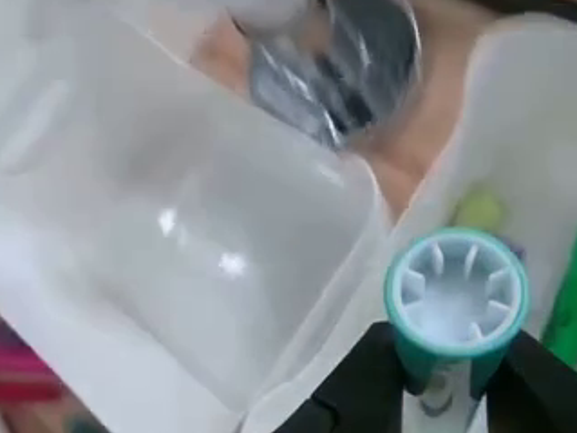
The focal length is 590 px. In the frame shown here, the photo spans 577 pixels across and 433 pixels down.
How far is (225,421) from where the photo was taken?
0.933ft

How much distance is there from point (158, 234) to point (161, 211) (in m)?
0.014

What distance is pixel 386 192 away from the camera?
0.292m

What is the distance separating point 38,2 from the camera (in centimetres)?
43.3

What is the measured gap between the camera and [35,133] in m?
0.323

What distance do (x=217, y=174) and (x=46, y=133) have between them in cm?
8.7

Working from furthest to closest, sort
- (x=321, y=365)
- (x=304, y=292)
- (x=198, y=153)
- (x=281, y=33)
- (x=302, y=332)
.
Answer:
(x=198, y=153), (x=304, y=292), (x=281, y=33), (x=321, y=365), (x=302, y=332)

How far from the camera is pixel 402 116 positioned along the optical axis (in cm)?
29.5

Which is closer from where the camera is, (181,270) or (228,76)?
(181,270)

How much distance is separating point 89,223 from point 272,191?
117mm

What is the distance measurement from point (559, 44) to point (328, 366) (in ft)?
0.494

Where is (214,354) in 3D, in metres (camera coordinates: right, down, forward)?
(-0.037, 0.071, 0.309)

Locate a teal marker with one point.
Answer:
[453, 303]

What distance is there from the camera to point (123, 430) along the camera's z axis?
9.14 inches

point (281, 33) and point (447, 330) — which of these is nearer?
point (447, 330)

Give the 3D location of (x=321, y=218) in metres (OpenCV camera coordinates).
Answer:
(0.018, 0.001, 0.303)

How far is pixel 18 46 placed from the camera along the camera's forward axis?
44.2 cm

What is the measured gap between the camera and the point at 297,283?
29.9 centimetres
